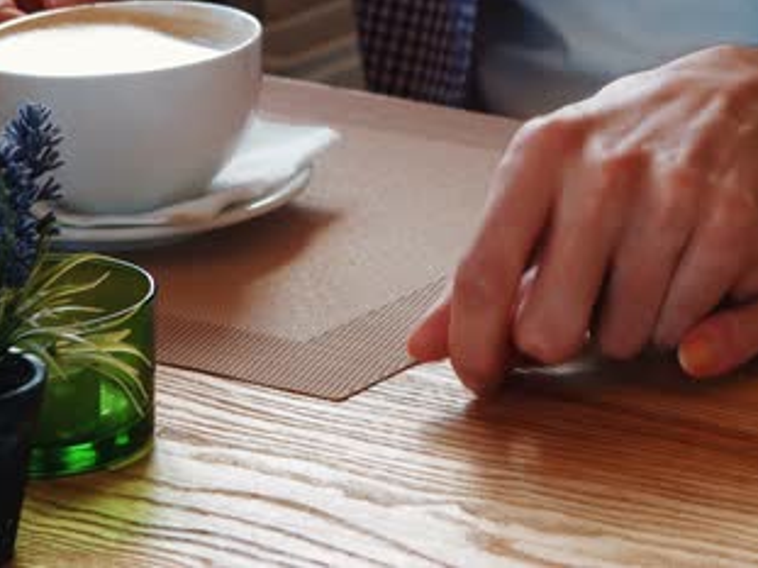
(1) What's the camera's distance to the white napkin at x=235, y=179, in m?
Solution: 1.375 meters.
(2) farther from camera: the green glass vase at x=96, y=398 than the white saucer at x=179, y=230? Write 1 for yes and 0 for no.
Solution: 0
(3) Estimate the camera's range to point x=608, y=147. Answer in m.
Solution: Around 1.212 meters.
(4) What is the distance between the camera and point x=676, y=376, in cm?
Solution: Depth: 120.2 centimeters.
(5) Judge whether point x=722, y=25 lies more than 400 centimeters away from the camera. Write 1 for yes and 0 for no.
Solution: 0
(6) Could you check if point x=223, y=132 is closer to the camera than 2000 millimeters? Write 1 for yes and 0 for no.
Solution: 1
